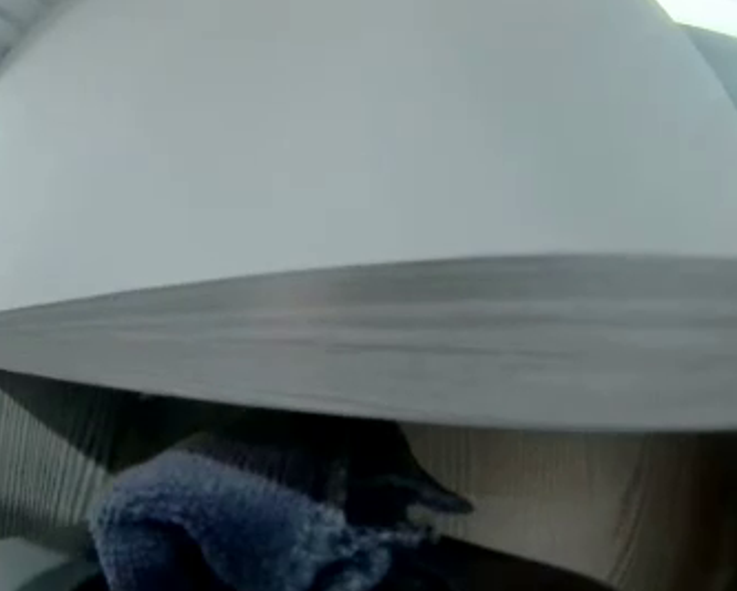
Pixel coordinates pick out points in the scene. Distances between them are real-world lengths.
Operator: Let me check the distance from the point at x=428, y=164 to the point at x=158, y=140.
Robot: 23.4 centimetres
Operator: Tell me whether the point at x=158, y=140 is closer to the camera than the point at x=428, y=164. Reply YES or NO.
Robot: NO
Operator: Between the point at x=136, y=91 and the point at x=381, y=105, which is nearer the lens?
Robot: the point at x=381, y=105
Operator: Could you estimate how far the point at x=102, y=229 is from the camera?
Robot: 23.1 centimetres
Operator: Let me know the depth of the point at x=326, y=189.
Robot: 19.7 centimetres
